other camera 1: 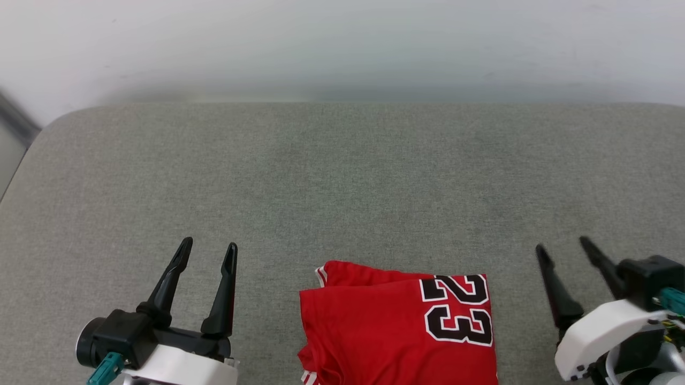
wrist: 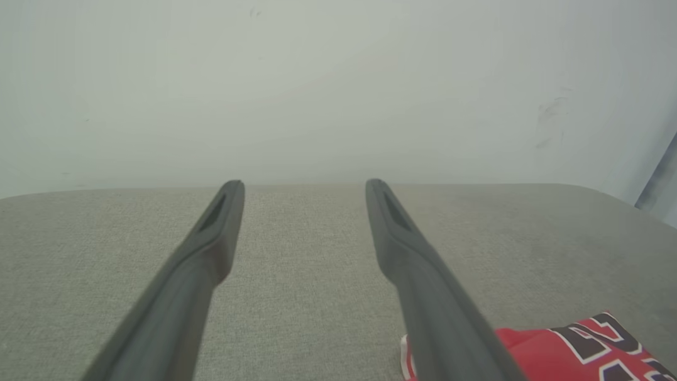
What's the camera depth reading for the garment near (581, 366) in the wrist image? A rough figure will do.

9 inches

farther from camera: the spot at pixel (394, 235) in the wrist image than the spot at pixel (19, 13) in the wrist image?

no

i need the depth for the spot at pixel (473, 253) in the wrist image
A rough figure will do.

15 inches

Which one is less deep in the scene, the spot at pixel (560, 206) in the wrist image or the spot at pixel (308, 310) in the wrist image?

the spot at pixel (308, 310) in the wrist image

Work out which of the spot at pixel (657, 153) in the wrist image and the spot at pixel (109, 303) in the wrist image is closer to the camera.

the spot at pixel (109, 303) in the wrist image

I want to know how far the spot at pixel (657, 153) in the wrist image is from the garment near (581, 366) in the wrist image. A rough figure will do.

45 inches

